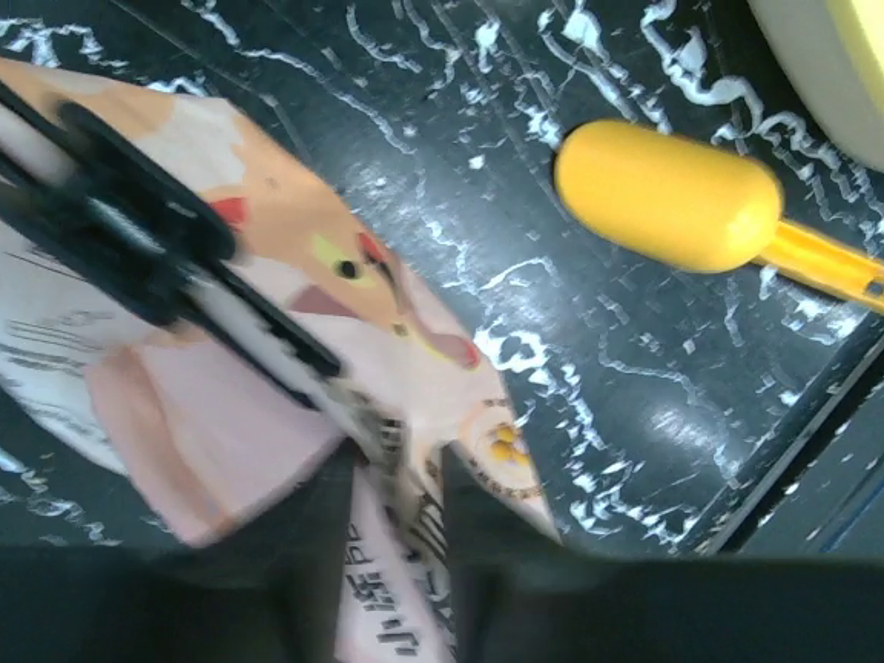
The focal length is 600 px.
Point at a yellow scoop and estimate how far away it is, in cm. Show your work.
Location: (695, 206)
Edge pixels: (714, 271), (746, 159)
Span in pixels = sqrt((746 - 714)^2 + (271 - 159)^2) = 116 px
True span: about 5.5 cm
Depth = focal length * true span / span in pixels = 600 * 5.5 / 116 = 28.4 cm
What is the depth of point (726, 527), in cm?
40.0
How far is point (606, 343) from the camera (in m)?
0.336
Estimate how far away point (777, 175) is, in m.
0.330
